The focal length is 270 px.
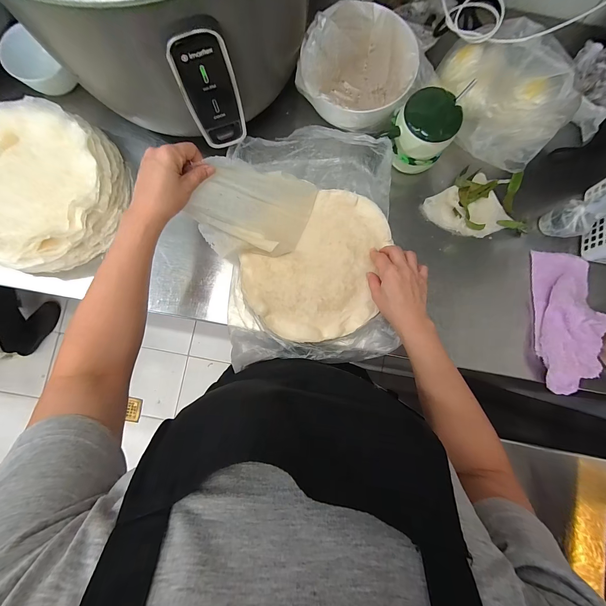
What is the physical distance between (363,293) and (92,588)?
41.0 cm

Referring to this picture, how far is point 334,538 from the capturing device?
0.160 metres

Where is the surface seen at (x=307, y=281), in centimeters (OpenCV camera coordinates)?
(0.8, -3.6, 45.2)

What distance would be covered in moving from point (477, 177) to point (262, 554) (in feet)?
1.928

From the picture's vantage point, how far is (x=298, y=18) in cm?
40.3

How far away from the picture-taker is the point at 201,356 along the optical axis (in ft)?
4.266

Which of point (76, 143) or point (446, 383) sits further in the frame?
point (76, 143)

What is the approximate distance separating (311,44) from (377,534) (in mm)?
530

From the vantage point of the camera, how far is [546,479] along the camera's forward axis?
0.436 m

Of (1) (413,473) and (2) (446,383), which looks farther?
(2) (446,383)

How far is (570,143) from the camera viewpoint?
0.492m

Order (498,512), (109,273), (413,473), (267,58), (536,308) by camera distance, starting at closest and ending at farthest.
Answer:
(413,473), (498,512), (109,273), (267,58), (536,308)

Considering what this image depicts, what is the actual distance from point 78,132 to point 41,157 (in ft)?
0.238

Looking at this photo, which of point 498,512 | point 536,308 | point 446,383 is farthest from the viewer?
point 536,308

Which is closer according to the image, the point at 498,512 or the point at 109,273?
the point at 498,512

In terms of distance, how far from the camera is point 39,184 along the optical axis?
42.9 cm

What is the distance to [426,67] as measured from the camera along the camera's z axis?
436 millimetres

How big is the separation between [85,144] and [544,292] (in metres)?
0.778

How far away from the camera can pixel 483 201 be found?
1.582ft

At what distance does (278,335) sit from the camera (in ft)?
1.423

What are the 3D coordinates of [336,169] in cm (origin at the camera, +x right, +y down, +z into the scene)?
(5.9, -23.1, 47.4)

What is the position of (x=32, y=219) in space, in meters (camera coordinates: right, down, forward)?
(-0.417, -0.130, 0.422)

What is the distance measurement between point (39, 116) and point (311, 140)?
1.388ft
